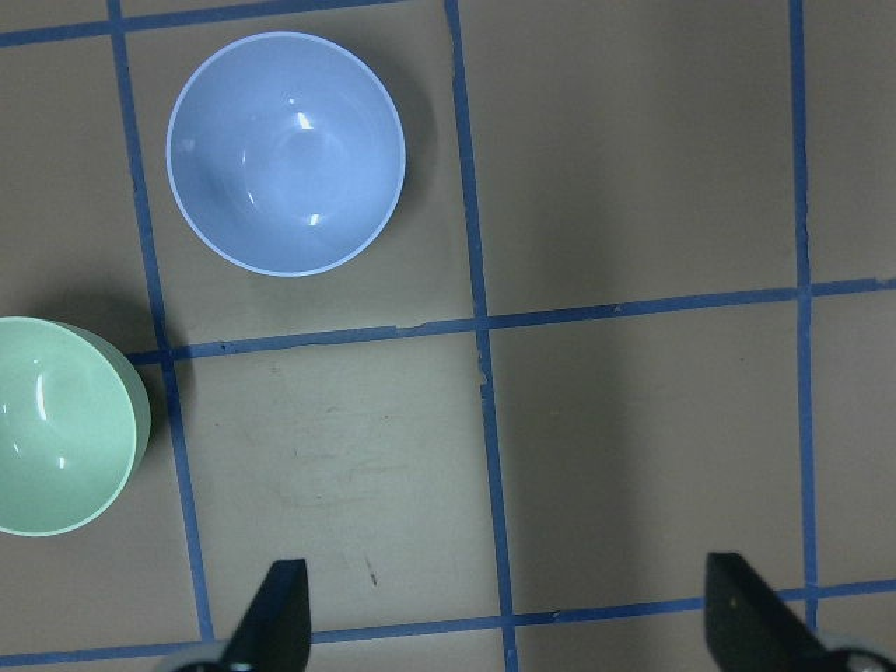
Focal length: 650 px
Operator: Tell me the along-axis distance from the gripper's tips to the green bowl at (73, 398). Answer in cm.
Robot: 32.9 centimetres from the fingertips.
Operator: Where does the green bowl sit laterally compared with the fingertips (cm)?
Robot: From here, 30.2 centimetres to the left.
